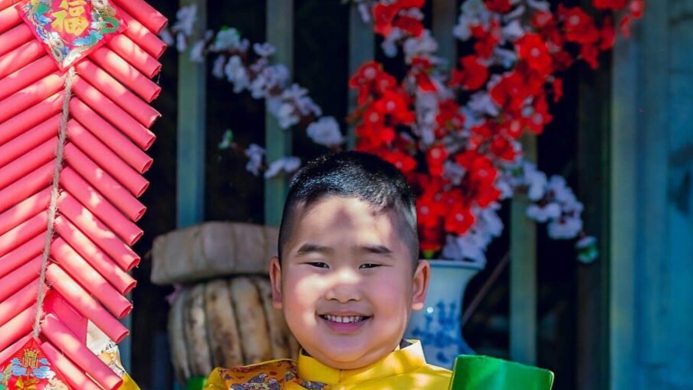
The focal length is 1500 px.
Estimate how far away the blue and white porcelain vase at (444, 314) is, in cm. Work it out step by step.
Edge pixels: (448, 260), (437, 366)
Actual span ≈ 27.2 cm
Apparent span = √((448 − 437)² + (366 − 260)²) = 107 px
Distance = focal length × actual span / apparent span = 1500 × 27.2 / 107 = 381.3 cm
